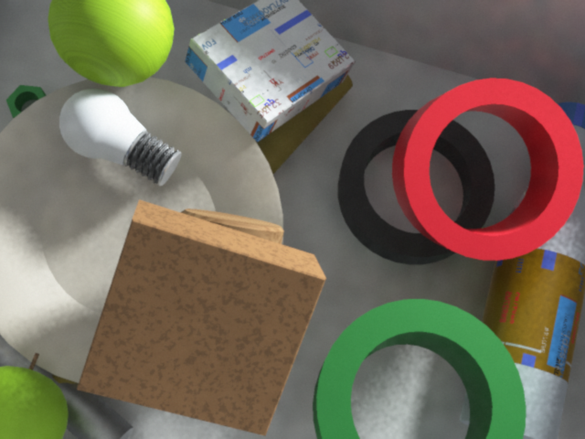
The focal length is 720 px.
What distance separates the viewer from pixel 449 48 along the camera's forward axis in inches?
20.58

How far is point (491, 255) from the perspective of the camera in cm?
41.4

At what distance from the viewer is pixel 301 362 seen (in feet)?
1.598

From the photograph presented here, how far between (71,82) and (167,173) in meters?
0.150

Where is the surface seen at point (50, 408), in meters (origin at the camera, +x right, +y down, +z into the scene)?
(-0.137, 0.107, 0.412)

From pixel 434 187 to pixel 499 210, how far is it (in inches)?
1.97

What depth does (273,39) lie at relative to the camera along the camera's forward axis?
18.21 inches

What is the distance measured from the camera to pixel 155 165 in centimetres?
43.8

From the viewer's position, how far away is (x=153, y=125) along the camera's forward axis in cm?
47.0

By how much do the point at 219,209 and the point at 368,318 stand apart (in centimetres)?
13.4

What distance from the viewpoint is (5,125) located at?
0.531 meters

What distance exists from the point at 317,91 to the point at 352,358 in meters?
0.179

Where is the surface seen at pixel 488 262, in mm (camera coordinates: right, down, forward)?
(140, 31, 509)

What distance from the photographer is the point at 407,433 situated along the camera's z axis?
0.475 m

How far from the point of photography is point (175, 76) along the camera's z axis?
0.545m

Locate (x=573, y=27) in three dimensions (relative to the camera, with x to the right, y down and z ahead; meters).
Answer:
(0.181, -0.124, 0.456)

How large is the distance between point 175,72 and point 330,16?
0.124m
